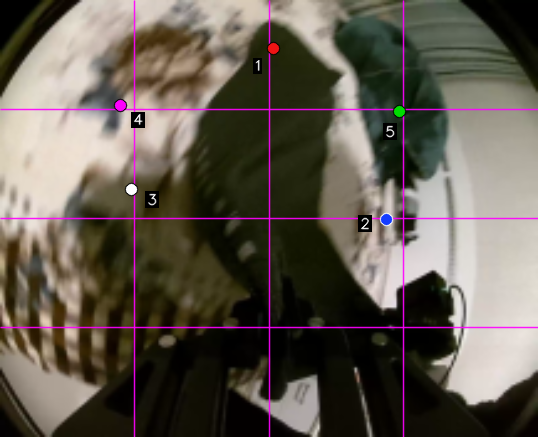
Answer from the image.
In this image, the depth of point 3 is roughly 5.8 inches.
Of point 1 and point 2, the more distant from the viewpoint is point 2.
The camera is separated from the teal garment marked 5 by 24.9 inches.
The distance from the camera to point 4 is 5.1 inches.
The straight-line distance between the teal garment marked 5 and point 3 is 36.4 inches.
